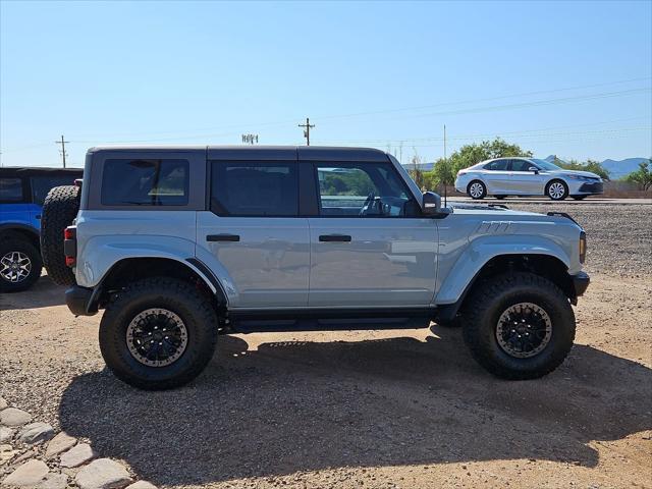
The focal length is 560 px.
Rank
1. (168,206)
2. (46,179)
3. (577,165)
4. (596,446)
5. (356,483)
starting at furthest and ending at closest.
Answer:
1. (577,165)
2. (46,179)
3. (168,206)
4. (596,446)
5. (356,483)

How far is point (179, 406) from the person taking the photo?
4285mm

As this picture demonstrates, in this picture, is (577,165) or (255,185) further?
(577,165)

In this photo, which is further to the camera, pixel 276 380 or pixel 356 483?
pixel 276 380

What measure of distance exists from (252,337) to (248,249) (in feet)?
5.94

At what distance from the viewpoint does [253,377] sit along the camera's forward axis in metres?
4.91

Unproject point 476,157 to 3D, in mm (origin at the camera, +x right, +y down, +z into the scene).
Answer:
(15153, -8784, 56594)

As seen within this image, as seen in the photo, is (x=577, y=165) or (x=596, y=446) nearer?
(x=596, y=446)

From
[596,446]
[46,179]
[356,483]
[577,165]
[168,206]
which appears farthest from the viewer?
[577,165]

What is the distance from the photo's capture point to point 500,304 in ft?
15.9

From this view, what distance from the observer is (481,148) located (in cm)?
5681

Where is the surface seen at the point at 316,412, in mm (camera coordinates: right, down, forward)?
(-72, 1252, 4191)

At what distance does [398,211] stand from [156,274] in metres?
2.17

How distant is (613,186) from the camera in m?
37.5

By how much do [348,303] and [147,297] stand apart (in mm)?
1680

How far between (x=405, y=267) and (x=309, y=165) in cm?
121

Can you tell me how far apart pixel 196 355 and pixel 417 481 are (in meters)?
2.08

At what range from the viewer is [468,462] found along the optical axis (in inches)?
140

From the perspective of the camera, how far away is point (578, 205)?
15297 mm

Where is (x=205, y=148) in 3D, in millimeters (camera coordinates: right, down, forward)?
(-1028, -820, 4777)

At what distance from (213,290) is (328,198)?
1.24 meters

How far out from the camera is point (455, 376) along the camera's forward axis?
16.6 ft

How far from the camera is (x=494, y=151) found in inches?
2207
